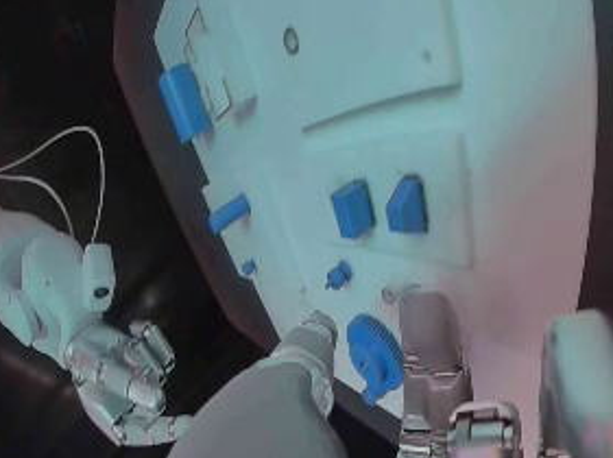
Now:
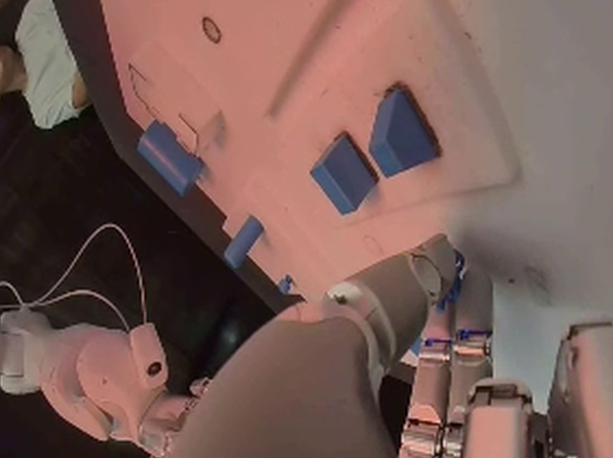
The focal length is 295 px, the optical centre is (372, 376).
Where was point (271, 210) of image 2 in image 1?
[264, 199]
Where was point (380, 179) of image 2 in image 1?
[378, 227]
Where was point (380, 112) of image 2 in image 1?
[400, 186]
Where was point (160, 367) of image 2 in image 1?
[106, 293]
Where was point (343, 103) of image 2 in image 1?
[371, 163]
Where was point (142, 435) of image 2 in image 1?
[72, 353]
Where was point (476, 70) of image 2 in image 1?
[467, 193]
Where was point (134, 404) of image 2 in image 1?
[70, 319]
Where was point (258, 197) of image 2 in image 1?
[256, 183]
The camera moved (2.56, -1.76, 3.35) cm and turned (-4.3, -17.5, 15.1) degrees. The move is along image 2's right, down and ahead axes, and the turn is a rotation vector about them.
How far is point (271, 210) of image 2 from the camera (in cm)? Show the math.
Same point in image 1: (264, 199)
Lens distortion: too large to triangulate
Depth ~ 20.7 cm
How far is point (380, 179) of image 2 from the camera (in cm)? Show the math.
Same point in image 1: (378, 227)
Lens distortion: too large to triangulate
Depth ~ 11.3 cm
